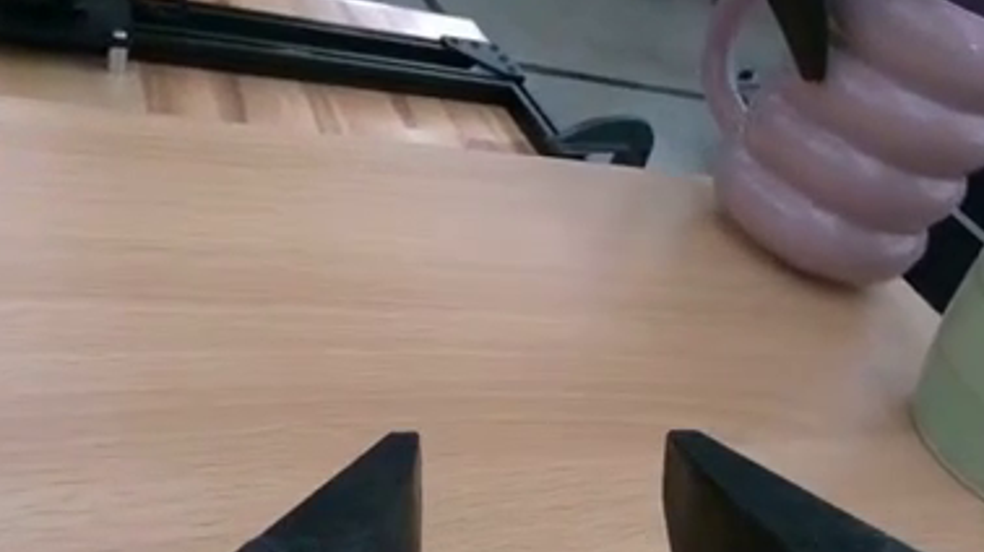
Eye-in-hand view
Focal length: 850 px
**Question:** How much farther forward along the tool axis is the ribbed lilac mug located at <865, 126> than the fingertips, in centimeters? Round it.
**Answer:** 19 centimeters.

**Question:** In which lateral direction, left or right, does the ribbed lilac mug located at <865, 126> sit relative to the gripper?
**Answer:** Right.

